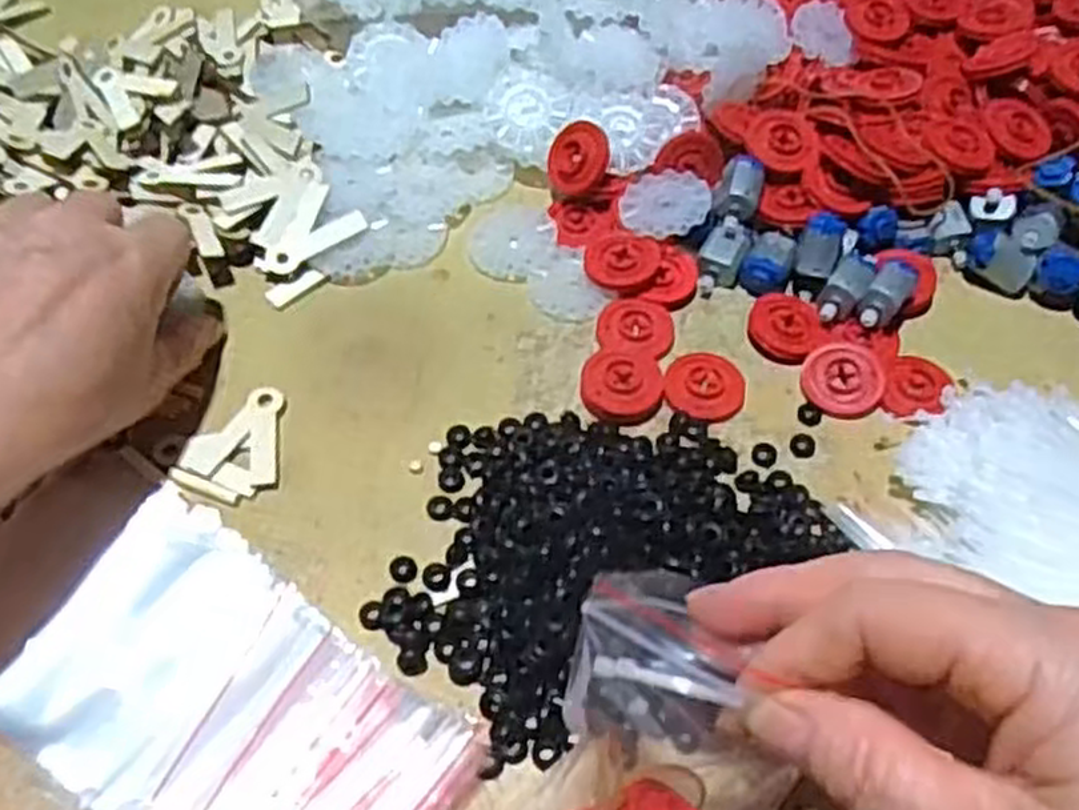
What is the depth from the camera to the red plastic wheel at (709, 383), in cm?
40.3
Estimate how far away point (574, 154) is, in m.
0.45
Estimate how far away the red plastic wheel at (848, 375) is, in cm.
40.3
